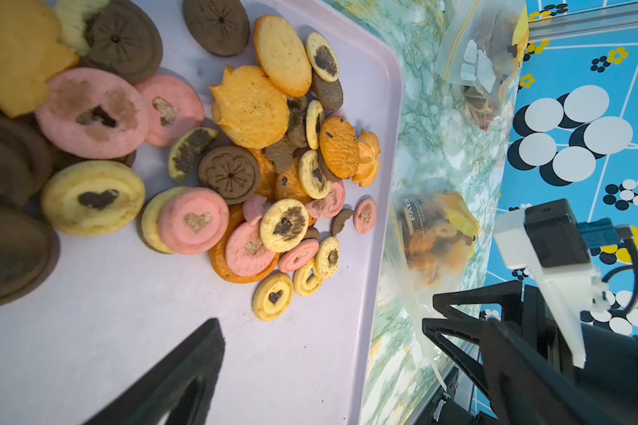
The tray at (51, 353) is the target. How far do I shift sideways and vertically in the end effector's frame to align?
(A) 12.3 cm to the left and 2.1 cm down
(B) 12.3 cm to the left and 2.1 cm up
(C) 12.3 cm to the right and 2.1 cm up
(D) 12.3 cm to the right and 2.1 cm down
(A)
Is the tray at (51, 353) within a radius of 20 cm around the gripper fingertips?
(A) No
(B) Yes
(B)
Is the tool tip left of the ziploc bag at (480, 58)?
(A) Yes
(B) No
(A)
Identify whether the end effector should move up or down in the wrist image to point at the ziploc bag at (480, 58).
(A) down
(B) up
(B)
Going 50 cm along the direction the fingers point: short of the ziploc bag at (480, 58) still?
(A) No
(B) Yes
(A)
